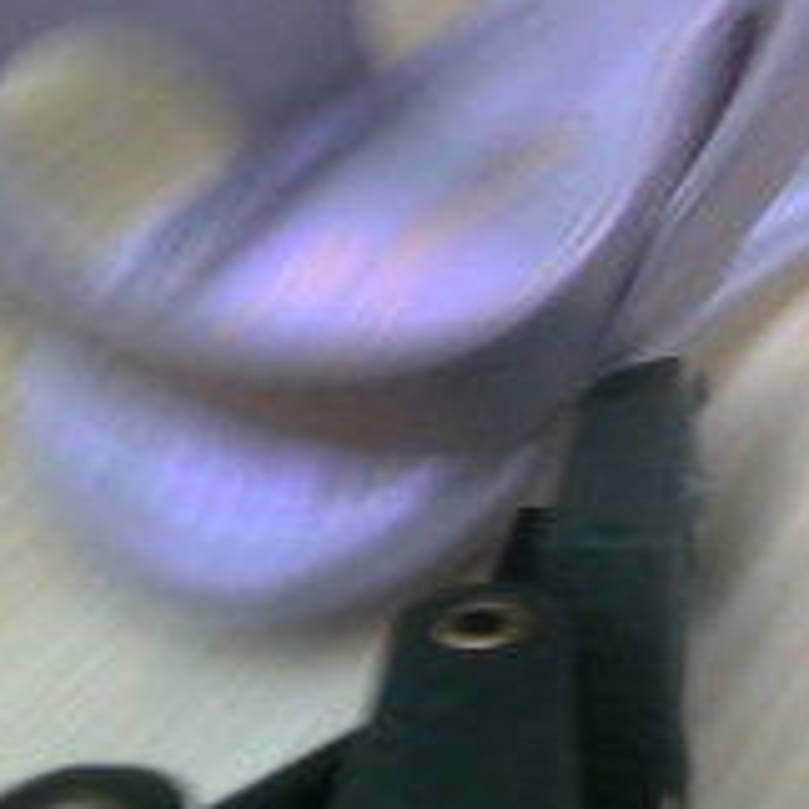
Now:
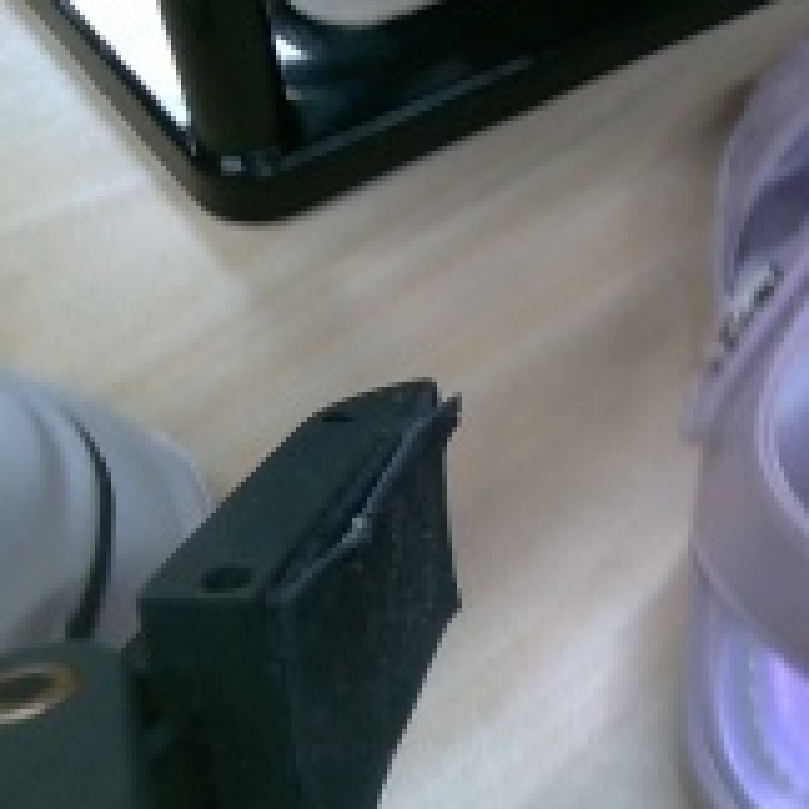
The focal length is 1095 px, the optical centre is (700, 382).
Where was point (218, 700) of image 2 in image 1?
on the gripper
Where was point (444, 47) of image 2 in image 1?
out of view
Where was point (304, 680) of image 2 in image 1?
on the gripper
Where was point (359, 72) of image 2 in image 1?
out of view
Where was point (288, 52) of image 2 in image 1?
out of view
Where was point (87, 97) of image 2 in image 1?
out of view
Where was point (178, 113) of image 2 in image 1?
out of view
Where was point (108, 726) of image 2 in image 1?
on the gripper
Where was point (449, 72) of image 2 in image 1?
out of view
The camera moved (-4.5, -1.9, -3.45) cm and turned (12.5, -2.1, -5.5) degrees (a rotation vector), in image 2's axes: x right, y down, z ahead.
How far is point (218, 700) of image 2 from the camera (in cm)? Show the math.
In image 1: it moves with the camera, so can't triangulate
Depth by eye ≈ 6.7 cm
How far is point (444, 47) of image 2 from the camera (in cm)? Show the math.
In image 1: out of view, so can't triangulate
Depth by eye ≈ 22.2 cm
